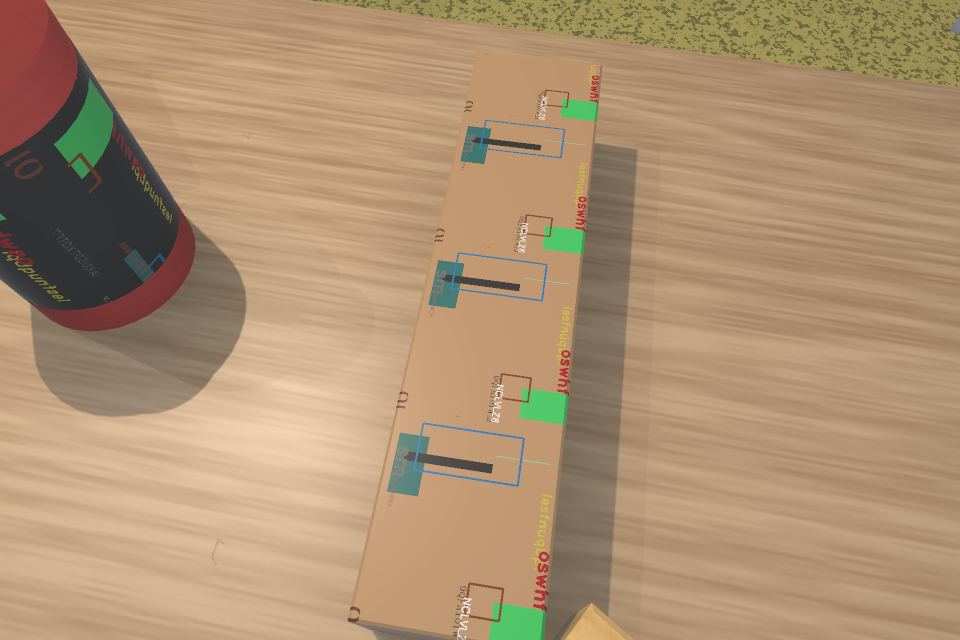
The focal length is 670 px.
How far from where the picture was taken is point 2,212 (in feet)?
0.564

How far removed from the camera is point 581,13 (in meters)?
1.425

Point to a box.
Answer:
(488, 369)

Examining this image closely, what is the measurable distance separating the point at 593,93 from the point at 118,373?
0.605 ft

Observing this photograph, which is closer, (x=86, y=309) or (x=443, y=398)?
(x=443, y=398)

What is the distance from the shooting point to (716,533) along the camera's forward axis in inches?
7.74

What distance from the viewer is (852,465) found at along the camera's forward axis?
206 millimetres

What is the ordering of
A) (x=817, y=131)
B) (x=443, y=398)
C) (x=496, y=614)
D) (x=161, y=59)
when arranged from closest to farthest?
(x=496, y=614) → (x=443, y=398) → (x=817, y=131) → (x=161, y=59)

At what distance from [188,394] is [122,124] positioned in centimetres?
8.5

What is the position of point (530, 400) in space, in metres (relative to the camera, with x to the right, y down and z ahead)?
(0.013, 0.021, 0.175)

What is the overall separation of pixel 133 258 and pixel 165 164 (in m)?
0.069

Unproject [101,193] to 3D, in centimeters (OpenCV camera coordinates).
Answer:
(-10.7, -3.6, 18.8)

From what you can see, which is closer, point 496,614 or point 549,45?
point 496,614

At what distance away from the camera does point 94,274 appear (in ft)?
0.668

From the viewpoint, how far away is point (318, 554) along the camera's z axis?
194 mm

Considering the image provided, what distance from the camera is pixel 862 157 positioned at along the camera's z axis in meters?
0.263

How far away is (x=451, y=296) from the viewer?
0.623 ft

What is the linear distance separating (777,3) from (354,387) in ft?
5.138
